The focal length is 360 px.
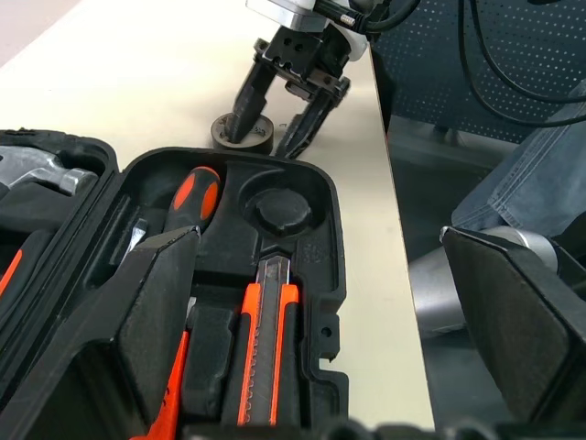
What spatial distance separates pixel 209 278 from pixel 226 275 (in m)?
0.010

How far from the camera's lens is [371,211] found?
0.259 metres

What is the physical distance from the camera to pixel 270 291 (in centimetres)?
19.1

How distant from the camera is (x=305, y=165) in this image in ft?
0.810

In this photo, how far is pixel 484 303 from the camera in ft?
0.271

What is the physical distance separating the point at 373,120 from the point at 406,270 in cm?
16.5

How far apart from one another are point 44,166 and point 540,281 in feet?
0.906

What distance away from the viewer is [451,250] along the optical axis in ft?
0.334

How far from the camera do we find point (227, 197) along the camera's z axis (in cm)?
23.1

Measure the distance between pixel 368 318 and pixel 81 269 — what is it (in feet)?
0.513

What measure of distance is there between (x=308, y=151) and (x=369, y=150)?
52 millimetres

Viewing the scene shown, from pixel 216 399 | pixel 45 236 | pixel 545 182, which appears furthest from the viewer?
pixel 545 182

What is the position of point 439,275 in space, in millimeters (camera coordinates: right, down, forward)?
(173, 64, 425)

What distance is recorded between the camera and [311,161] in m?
0.288

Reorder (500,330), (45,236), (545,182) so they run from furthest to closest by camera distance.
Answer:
(545,182), (45,236), (500,330)

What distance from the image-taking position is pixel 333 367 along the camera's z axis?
18.5 cm

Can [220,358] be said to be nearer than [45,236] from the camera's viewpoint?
Yes

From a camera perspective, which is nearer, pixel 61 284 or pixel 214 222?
pixel 61 284

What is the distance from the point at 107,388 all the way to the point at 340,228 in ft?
0.549

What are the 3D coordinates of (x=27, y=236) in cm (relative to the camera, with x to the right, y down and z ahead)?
(-15.2, 0.9, 20.6)

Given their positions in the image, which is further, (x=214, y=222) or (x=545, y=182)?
(x=545, y=182)

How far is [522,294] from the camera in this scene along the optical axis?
7.0cm

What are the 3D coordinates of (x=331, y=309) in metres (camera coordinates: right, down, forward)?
(0.020, 0.045, 0.187)
